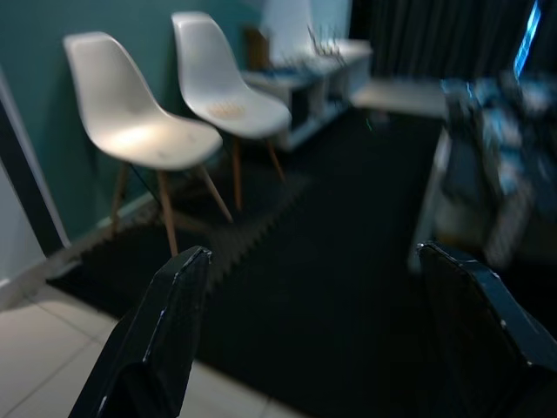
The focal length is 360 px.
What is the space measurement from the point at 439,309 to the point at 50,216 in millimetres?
1396

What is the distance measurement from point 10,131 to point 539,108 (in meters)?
1.533

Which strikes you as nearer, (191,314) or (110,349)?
(110,349)

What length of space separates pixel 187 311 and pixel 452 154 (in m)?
1.079

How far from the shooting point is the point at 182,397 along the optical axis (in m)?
0.081

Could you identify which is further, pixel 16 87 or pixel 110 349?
pixel 16 87

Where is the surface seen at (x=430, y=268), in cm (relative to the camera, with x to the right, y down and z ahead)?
(4.3, 1.7, 10.2)

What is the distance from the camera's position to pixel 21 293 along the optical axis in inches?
45.90

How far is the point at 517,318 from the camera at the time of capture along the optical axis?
0.071m

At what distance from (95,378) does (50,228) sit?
1.397 meters

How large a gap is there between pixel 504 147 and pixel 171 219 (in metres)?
1.020

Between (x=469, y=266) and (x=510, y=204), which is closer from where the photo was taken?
(x=469, y=266)

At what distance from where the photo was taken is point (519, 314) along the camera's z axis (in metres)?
0.072

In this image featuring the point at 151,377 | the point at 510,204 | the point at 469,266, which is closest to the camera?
the point at 151,377

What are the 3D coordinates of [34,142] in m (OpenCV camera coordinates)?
(-0.762, -0.203, 1.085)

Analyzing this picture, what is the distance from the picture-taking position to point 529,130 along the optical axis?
3.303ft

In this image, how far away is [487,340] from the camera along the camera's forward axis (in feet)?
0.245

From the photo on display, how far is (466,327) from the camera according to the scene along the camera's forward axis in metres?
0.082

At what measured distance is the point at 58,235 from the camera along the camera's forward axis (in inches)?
49.75

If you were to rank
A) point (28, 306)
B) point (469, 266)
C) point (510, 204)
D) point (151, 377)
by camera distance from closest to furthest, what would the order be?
point (151, 377), point (469, 266), point (510, 204), point (28, 306)

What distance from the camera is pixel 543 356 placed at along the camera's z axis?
64 millimetres

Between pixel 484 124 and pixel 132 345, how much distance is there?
45.66 inches

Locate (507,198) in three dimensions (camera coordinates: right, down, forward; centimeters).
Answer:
(54.1, -2.5, 84.6)
